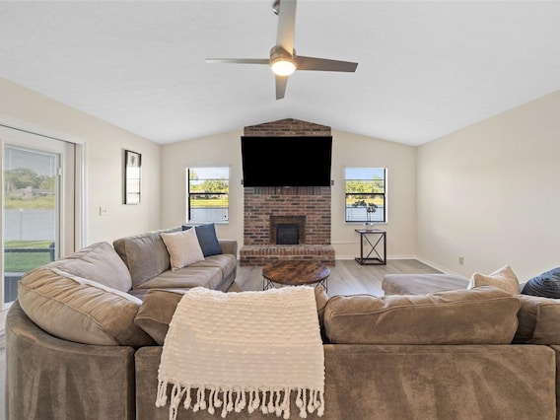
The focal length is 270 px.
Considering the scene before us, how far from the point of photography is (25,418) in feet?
3.32

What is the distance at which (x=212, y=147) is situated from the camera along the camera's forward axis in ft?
18.7

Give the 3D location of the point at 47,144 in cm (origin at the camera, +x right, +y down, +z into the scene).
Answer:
(-259, -73, 311)

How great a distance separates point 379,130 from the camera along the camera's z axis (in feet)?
16.2

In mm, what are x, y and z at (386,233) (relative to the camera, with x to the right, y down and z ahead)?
(2257, 487, 5499)

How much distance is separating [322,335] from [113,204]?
166 inches

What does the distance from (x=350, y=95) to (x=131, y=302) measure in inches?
140

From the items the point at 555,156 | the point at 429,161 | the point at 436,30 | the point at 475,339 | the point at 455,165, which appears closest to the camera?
the point at 475,339

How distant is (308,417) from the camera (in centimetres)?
89

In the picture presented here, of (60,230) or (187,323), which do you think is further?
(60,230)

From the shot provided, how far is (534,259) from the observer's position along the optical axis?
110 inches

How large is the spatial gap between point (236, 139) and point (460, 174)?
420 centimetres

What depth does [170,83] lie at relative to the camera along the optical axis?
3.12m

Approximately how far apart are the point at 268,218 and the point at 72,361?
470 cm

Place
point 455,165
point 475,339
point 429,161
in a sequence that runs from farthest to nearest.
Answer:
point 429,161
point 455,165
point 475,339

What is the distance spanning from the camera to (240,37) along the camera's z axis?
7.95ft

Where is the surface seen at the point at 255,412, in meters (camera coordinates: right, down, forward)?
(-0.08, 0.68, 0.90)

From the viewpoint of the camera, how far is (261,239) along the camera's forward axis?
18.5 feet

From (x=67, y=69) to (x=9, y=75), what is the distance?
48 cm

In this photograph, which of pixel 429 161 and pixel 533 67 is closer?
pixel 533 67

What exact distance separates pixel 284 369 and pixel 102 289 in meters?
0.86

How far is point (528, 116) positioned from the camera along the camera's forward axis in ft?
9.39

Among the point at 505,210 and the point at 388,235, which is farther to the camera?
the point at 388,235
